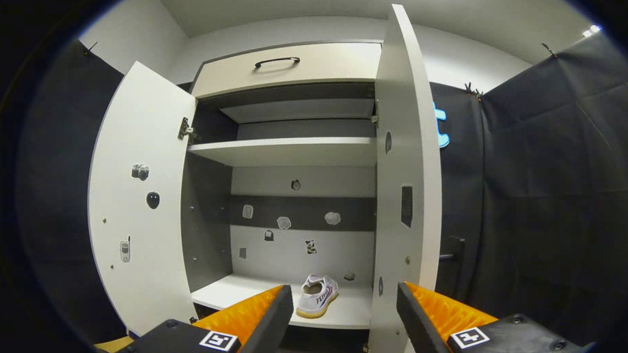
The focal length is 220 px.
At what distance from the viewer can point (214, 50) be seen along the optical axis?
119.7 centimetres

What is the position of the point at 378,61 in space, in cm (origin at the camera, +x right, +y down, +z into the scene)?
(14.6, -32.6, 45.4)

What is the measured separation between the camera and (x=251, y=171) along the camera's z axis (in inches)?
29.98

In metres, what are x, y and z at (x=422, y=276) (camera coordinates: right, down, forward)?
(0.082, 0.087, 0.137)

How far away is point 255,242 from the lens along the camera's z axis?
71.1 centimetres

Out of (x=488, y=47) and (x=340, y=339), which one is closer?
(x=340, y=339)

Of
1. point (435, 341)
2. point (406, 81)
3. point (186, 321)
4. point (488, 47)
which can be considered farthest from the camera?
point (488, 47)

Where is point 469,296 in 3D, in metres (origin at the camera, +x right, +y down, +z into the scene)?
(0.804, 0.721, 0.769)

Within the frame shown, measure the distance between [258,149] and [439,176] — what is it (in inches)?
17.50

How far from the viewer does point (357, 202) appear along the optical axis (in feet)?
2.218

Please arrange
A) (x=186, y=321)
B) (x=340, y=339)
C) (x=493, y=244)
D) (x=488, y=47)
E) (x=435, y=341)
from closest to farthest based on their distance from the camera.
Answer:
(x=435, y=341) < (x=186, y=321) < (x=340, y=339) < (x=493, y=244) < (x=488, y=47)

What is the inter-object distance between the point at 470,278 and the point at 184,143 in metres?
1.358

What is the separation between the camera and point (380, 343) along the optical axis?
224 mm

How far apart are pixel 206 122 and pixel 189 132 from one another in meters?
0.097

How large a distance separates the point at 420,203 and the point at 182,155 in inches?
21.37

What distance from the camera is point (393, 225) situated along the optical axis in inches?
9.91

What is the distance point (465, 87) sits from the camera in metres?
0.988

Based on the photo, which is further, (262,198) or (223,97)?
(262,198)

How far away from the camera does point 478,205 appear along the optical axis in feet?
2.814

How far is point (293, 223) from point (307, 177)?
0.579 ft

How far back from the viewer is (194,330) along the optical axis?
0.209 feet

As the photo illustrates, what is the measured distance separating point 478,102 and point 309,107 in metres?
1.045

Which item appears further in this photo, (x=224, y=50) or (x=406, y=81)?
(x=224, y=50)
